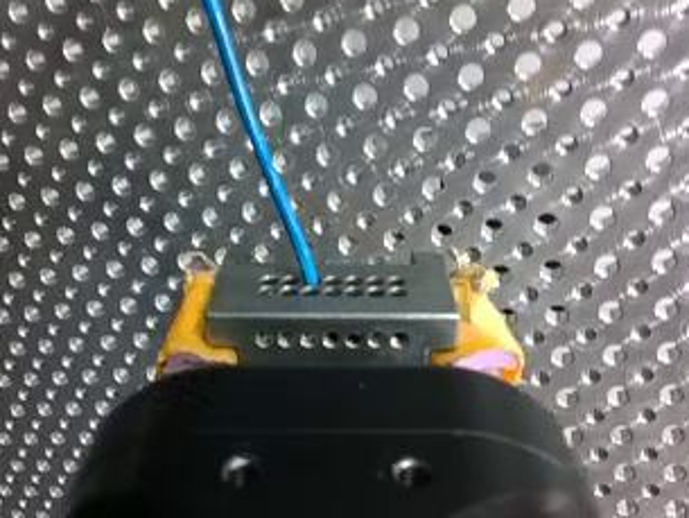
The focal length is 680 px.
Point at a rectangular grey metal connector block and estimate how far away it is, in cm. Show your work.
Location: (376, 317)
Endpoints: (208, 313), (454, 308)
Span in pixels = √((454 - 208)² + (313 - 308)²) = 246 px
Actual span ≈ 4.1 cm
Depth = focal length · actual span / span in pixels = 680 · 4.1 / 246 = 11.3 cm
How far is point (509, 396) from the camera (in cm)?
8.6
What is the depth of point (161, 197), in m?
0.307
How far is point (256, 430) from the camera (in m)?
0.078
